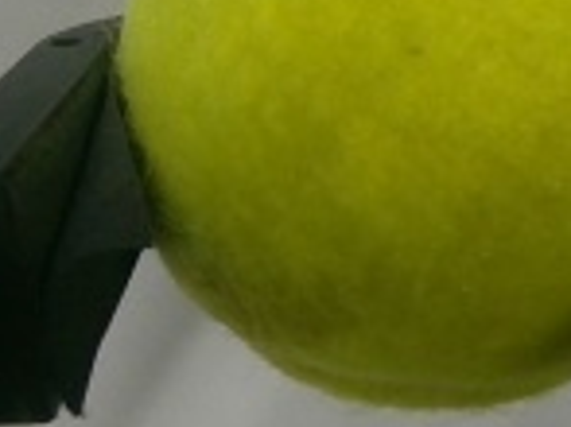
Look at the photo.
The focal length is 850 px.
Input: So how far is the point at x=553, y=328 from the point at x=153, y=29? Answer in cm.
Output: Roughly 4.8 centimeters
Input: How far does the point at x=487, y=1 lie from the point of view of this shot? Answer in cm.
Output: Roughly 6.9 centimeters
Input: Determine whether the point at x=553, y=328 is positioned at a distance of less than 5 centimeters from the camera. Yes or no?
Output: No
Input: I'd like the distance from the camera to the point at x=192, y=269. Answer in cm.
Output: Roughly 8.8 centimeters
